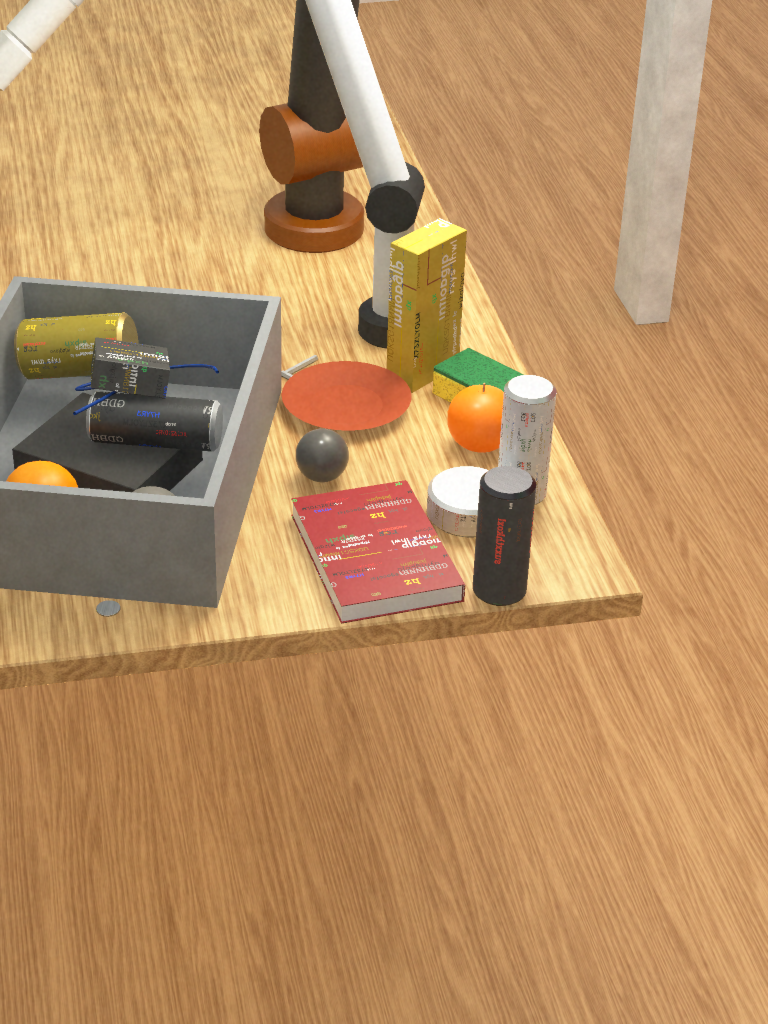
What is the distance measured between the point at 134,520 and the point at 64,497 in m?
0.07

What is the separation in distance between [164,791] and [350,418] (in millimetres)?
690

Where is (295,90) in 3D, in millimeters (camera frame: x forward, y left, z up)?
(2242, 109, 519)

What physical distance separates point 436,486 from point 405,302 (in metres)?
0.26

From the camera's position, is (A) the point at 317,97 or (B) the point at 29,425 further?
(A) the point at 317,97

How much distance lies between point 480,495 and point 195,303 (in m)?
0.47

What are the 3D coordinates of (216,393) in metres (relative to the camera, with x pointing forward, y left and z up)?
(2.060, 0.189, 0.134)

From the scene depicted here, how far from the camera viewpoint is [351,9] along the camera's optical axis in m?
1.95

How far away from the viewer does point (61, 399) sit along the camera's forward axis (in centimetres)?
204.1

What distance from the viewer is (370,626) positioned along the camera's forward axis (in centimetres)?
174.1

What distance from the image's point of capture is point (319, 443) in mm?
1893

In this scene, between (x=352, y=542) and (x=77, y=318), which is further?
(x=77, y=318)

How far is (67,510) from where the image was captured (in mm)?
1704

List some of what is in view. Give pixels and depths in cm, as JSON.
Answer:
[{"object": "plate", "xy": [346, 395], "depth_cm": 206.1}, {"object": "book", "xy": [376, 551], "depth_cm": 179.6}]

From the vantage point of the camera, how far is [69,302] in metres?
2.03

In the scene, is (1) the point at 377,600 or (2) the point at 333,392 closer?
(1) the point at 377,600

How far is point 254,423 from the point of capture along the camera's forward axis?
6.201 feet

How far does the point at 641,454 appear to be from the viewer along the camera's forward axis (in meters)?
3.14
